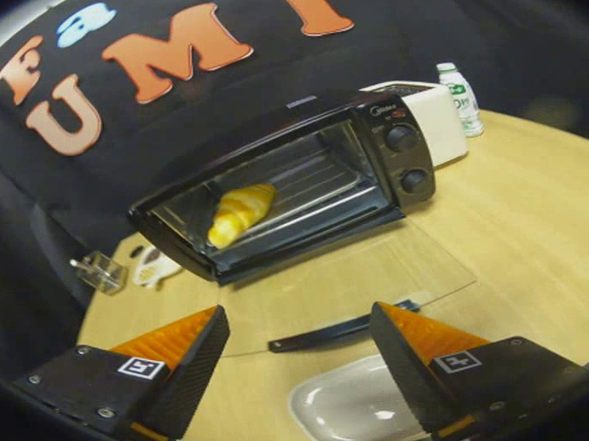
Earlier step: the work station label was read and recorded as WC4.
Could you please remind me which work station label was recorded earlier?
It was WC4.

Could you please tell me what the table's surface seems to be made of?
It seems to be made of light-coloured wood.

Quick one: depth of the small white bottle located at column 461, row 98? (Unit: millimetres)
395 millimetres

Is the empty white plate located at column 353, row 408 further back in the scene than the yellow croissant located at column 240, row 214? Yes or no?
No

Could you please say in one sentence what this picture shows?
A two-fingered gripper faces an open black toaster oven with a croissant inside, set on a wooden table.

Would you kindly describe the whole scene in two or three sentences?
A black toaster oven stands open on a light wooden table with a croissant inside, and a white plate or dish sits in front of it. A white appliance and a white bottle are behind the oven, and a small clear container is off to the left. Large orange letters and a light blue one hang on a dark backdrop, while two black and orange gripper fingers reach in from the bottom.

